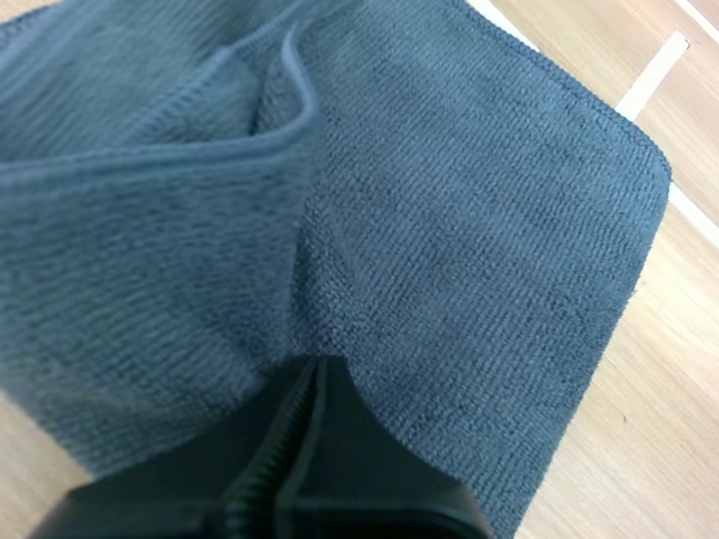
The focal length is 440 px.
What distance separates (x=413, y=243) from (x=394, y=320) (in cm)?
2.9

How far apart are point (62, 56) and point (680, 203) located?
0.851 feet

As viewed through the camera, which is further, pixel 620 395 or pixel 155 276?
pixel 620 395

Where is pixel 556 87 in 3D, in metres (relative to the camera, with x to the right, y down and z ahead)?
(0.084, -0.080, 0.193)

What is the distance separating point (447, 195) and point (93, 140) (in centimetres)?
11.2

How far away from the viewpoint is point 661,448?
163 mm

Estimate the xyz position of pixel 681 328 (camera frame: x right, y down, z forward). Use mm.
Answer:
(136, 26, 187)

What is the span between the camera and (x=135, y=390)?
10.3 centimetres

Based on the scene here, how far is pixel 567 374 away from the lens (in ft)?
0.491

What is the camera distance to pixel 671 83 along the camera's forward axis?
246mm

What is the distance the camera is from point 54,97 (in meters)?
0.118

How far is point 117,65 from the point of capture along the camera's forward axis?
12.8 cm

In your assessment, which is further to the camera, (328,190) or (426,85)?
(426,85)

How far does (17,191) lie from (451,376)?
0.124 meters

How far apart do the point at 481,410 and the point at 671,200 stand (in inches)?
6.20

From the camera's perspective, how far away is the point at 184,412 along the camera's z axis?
106mm

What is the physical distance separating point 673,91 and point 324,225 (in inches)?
9.01

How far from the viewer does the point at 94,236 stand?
105mm

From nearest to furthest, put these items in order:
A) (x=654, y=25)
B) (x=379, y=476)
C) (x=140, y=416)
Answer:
1. (x=379, y=476)
2. (x=140, y=416)
3. (x=654, y=25)

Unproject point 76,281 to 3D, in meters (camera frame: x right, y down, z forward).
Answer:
(-0.069, 0.003, 0.103)

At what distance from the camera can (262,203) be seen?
124 millimetres

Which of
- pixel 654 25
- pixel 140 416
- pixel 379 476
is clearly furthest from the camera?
pixel 654 25

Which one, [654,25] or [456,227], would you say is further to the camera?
[654,25]
